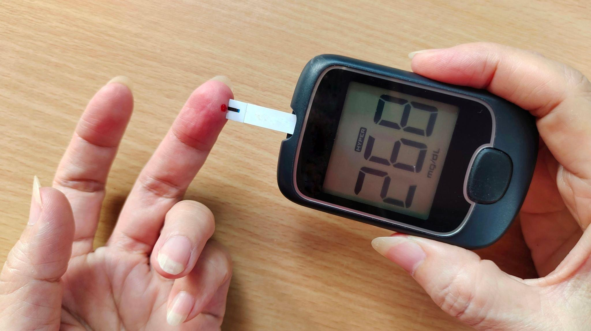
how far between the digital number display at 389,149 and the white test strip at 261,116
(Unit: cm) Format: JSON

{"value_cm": 5}

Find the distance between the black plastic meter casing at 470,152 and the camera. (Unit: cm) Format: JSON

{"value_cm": 15}

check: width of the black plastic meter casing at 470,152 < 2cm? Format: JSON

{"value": false}

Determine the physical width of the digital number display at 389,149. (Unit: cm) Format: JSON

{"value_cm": 4}

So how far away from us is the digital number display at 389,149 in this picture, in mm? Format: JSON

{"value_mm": 157}

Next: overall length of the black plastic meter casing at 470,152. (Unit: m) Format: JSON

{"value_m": 0.09}

